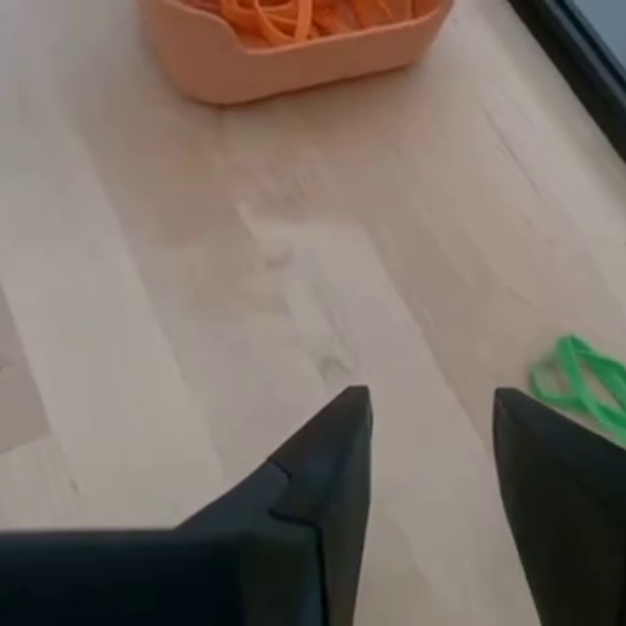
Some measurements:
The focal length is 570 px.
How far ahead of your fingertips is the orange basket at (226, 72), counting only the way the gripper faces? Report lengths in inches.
6.2in
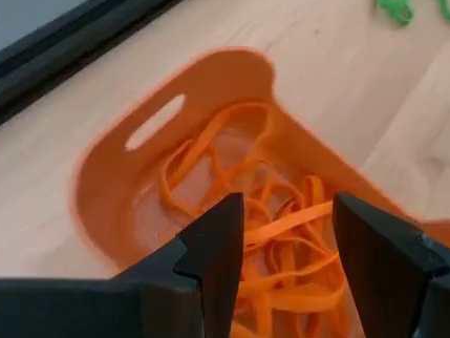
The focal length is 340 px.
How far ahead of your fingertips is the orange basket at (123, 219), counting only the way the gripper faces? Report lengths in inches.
1.4in
